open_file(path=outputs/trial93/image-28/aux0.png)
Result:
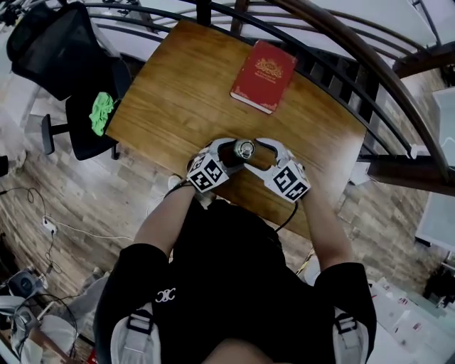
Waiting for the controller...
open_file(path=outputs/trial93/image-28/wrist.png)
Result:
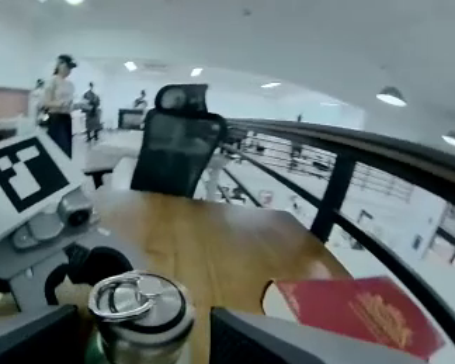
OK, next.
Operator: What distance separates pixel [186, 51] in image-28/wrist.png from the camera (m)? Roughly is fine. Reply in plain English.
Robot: 3.94 meters from the camera.
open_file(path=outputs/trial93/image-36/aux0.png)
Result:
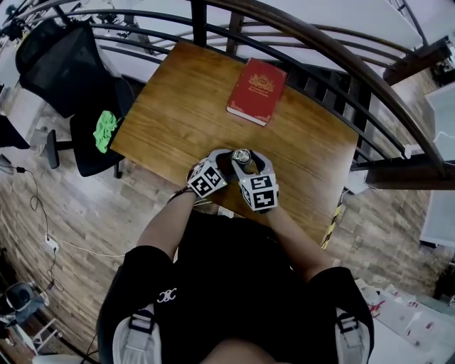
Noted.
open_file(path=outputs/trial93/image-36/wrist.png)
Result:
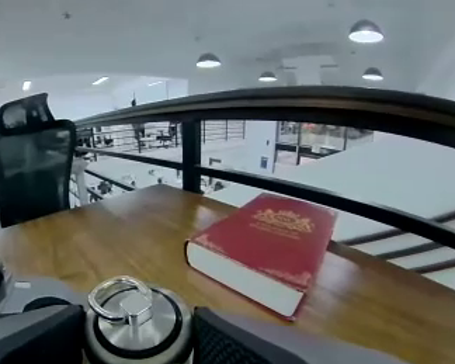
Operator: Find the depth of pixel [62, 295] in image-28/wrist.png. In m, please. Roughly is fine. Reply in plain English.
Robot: Depth: 0.19 meters.
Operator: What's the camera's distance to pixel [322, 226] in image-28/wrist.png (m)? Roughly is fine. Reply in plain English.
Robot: I'd estimate 0.67 meters.
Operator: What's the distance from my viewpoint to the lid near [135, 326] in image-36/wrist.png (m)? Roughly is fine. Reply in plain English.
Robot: Its depth is about 0.08 meters.
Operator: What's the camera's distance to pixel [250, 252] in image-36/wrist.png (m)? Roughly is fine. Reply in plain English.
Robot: It's 0.28 meters away.
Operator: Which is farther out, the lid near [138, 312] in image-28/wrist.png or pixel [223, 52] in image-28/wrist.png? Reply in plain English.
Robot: I think pixel [223, 52] in image-28/wrist.png.
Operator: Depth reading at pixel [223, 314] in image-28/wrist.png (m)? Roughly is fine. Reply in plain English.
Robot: It's about 0.08 meters away.
